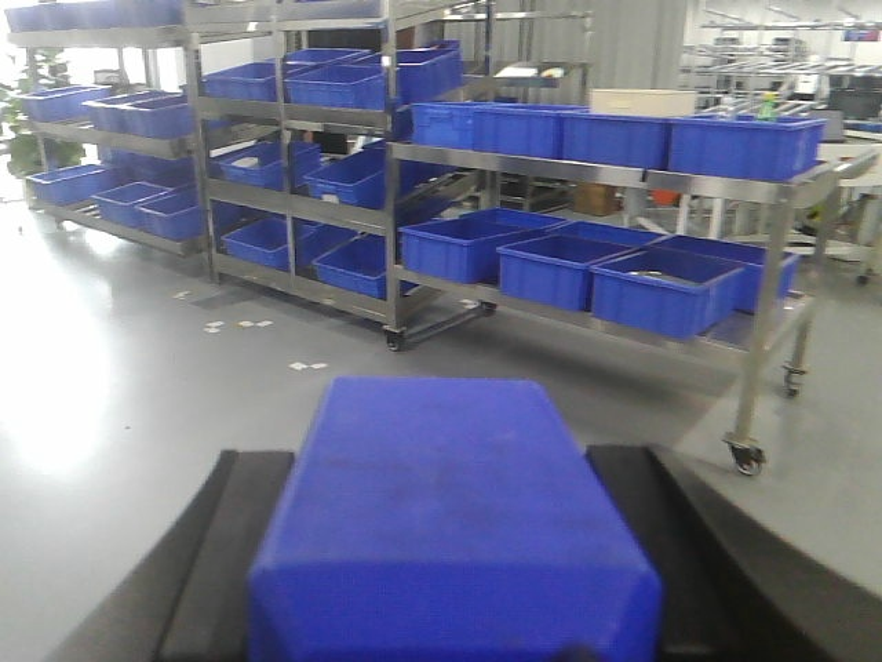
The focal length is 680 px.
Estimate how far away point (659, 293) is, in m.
1.81
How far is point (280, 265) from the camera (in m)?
3.09
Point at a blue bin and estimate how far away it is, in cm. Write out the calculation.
Location: (631, 297)
Edges: (594, 278), (733, 305)
Apparent span = sqrt((733 - 594)^2 + (305 - 278)^2) = 142 px
Actual span: about 38.3 cm
Distance = focal length * actual span / apparent span = 680 * 38.3 / 142 = 183.4 cm
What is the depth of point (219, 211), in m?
3.32
